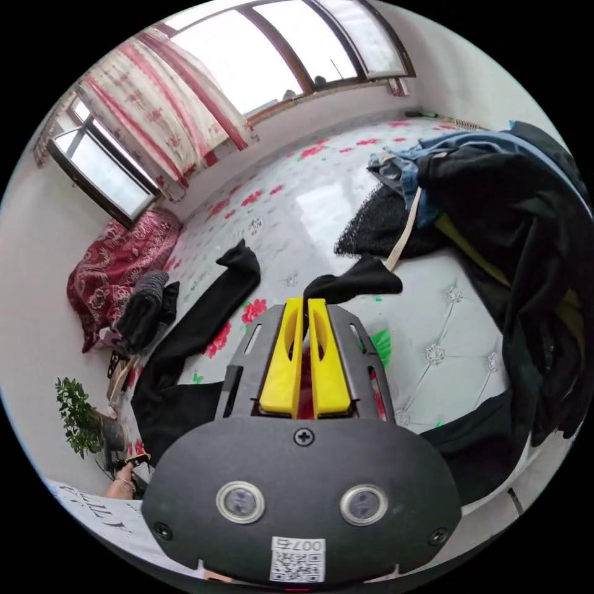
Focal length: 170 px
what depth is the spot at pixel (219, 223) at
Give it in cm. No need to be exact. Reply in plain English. About 99 centimeters from the camera.
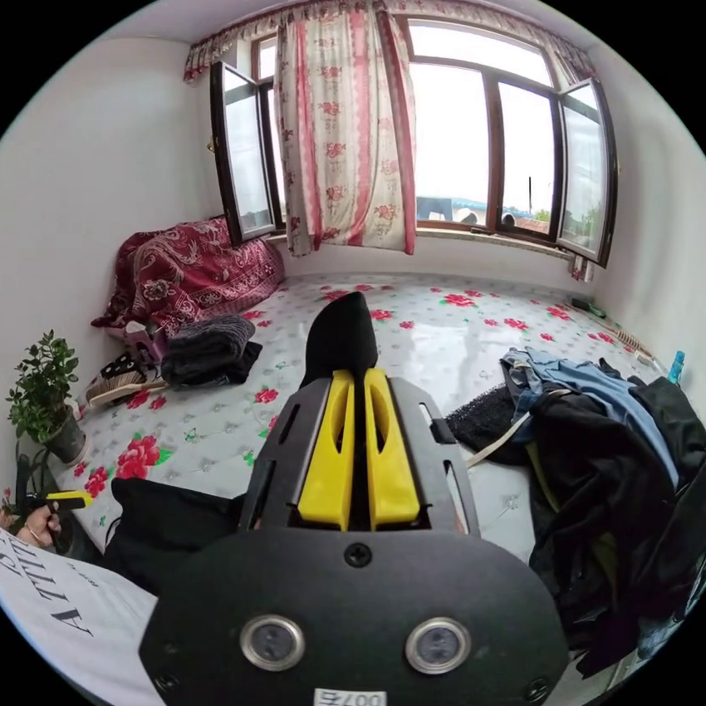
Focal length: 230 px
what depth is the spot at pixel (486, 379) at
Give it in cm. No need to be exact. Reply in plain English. About 80 centimeters from the camera.
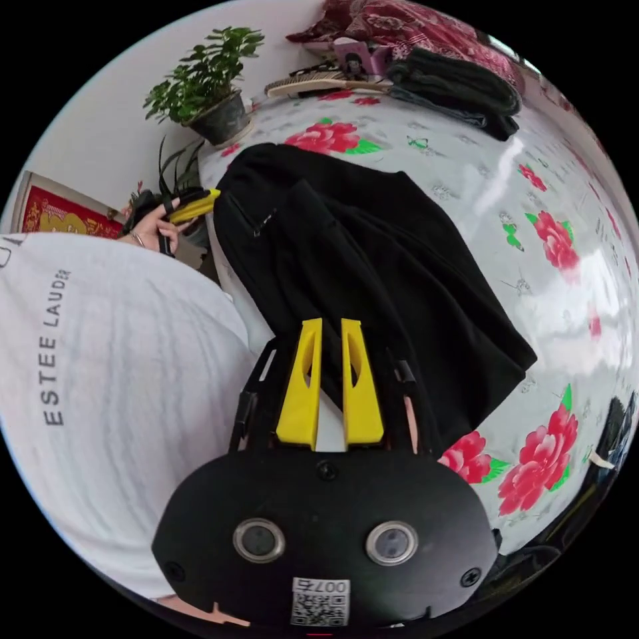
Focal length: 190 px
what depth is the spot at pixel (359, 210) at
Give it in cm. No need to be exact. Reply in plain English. About 24 centimeters from the camera.
